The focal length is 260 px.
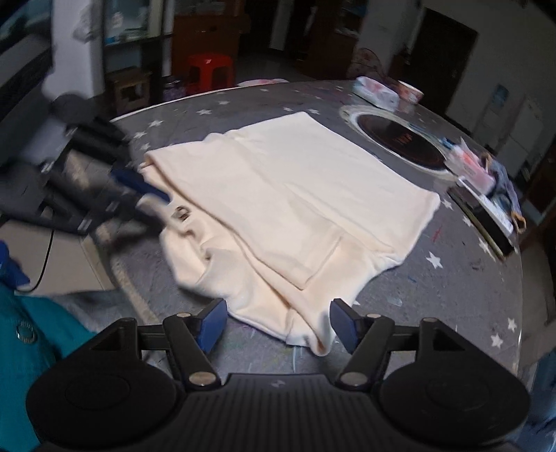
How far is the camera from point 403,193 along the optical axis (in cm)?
32.6

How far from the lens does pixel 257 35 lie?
11.814ft

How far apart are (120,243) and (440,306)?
1.029 ft

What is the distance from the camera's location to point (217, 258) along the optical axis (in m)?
0.185

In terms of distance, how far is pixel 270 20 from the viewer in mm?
3470

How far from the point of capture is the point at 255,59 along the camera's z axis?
3.505m

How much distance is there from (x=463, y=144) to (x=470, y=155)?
0.033 m

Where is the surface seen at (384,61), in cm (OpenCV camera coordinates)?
(168.3, -282.2, 309.6)

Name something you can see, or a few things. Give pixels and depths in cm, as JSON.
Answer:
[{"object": "cream knit garment", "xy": [295, 195], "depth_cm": 26.7}, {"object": "round black hob", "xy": [400, 146], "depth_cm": 46.7}]

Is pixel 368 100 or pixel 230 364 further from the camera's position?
pixel 368 100

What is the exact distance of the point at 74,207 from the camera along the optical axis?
0.135 meters

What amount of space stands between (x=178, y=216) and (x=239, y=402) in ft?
0.632

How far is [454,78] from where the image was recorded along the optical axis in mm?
3007

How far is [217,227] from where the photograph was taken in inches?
8.63

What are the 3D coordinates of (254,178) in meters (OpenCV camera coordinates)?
(-0.024, -0.065, 0.264)

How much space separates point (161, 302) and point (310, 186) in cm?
20.1

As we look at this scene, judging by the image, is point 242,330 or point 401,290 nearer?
point 242,330
